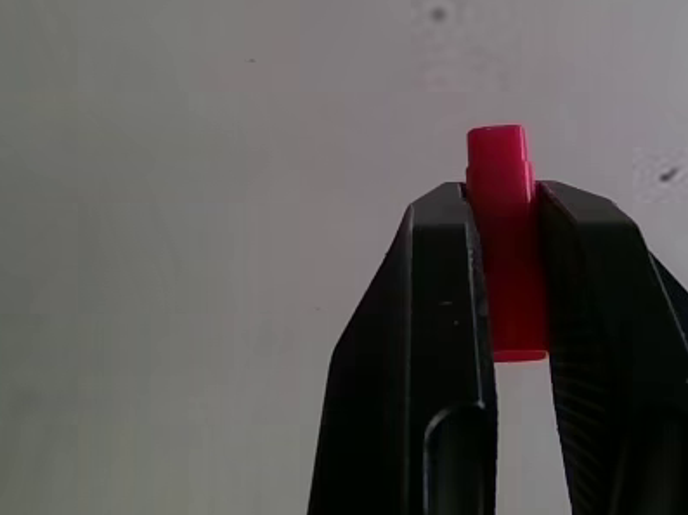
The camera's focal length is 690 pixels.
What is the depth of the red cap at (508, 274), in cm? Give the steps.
True size ~ 3.3 cm
Opposite edges: (495, 128), (516, 361)
Size in pixels = sqrt((516 - 495)**2 + (361 - 128)**2) = 234 px
Depth = focal length * true size / size in pixels = 690 * 3.3 / 234 = 9.7 cm
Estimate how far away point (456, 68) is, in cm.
17.9
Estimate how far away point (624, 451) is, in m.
0.06
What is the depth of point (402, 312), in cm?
6.7
